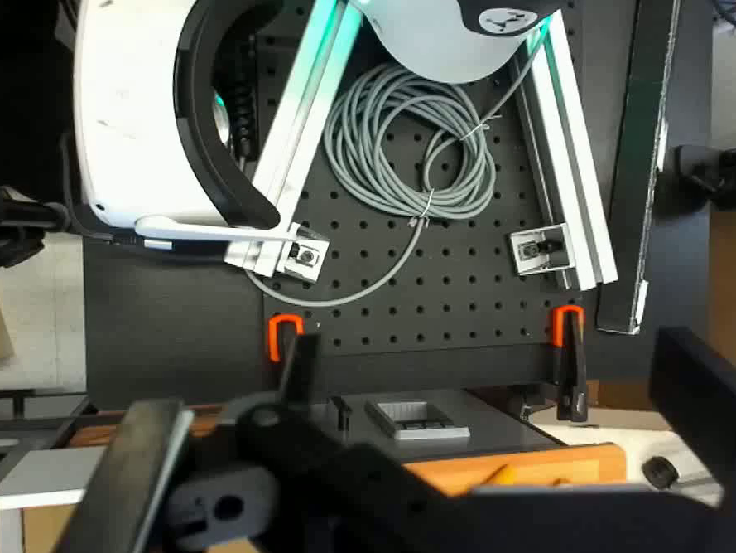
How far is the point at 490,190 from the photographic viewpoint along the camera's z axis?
0.540 metres

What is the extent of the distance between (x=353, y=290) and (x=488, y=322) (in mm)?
131

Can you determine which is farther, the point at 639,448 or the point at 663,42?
the point at 639,448

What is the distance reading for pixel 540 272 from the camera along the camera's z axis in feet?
1.858

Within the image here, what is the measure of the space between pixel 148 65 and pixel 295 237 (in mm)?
184

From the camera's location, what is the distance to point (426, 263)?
0.544 metres

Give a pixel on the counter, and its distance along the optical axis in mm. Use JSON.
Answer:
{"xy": [595, 462], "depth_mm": 750}

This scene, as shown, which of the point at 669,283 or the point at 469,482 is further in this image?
the point at 469,482

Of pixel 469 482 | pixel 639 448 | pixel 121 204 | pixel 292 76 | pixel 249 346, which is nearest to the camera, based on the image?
pixel 121 204

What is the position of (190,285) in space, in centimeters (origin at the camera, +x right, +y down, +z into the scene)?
(-14.6, 0.8, 50.8)

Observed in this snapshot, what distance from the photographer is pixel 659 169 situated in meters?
0.577

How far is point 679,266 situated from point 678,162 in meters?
0.107

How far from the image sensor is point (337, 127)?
519mm

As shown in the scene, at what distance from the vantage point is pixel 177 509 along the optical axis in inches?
3.83

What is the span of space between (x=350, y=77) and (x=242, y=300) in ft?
0.684

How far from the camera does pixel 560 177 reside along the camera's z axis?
52.8 centimetres

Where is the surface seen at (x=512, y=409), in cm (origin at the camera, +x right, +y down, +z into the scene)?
(25.0, 22.9, 103.6)

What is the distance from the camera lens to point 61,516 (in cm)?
70.2
